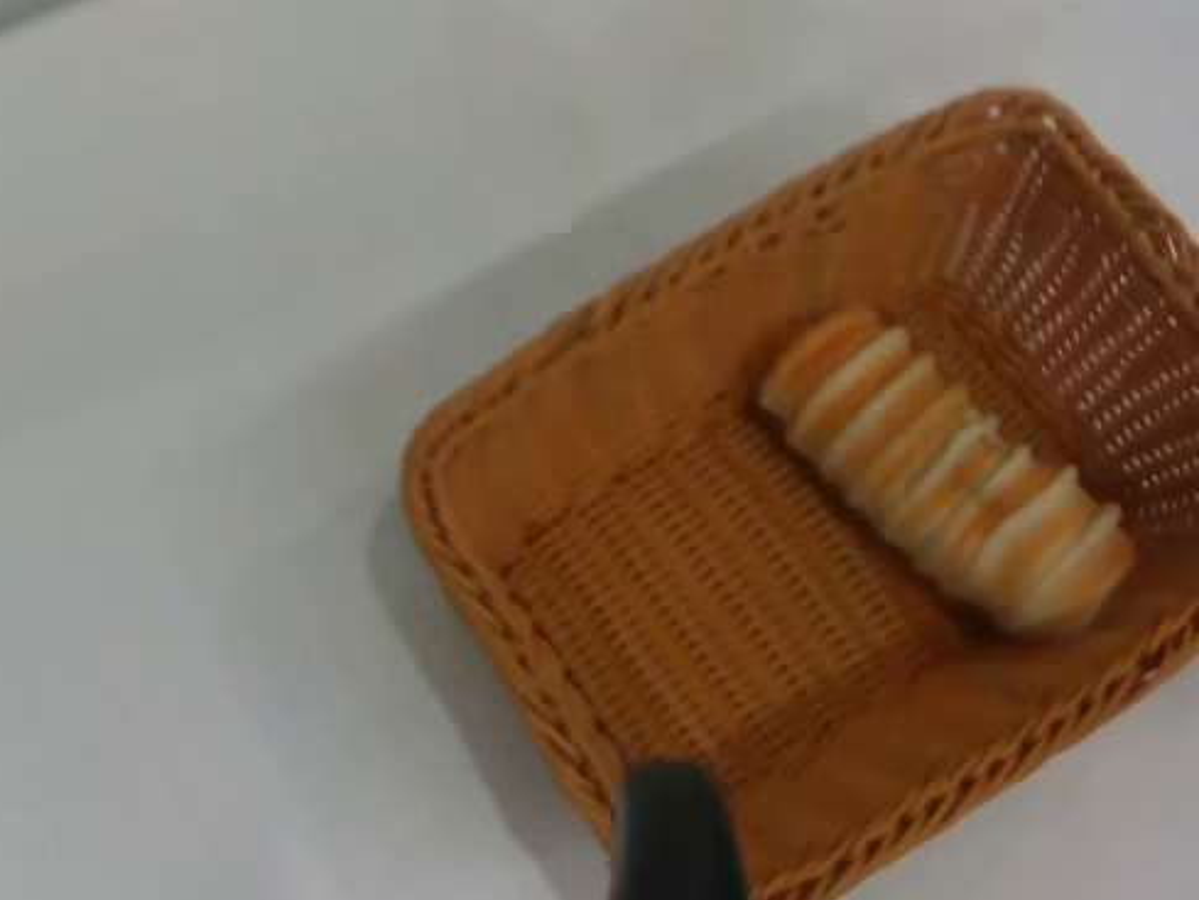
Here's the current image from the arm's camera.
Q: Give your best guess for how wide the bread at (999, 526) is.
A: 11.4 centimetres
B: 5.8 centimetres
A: B
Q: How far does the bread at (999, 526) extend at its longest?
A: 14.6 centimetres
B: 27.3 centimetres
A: A
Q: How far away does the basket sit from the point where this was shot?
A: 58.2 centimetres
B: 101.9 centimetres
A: A
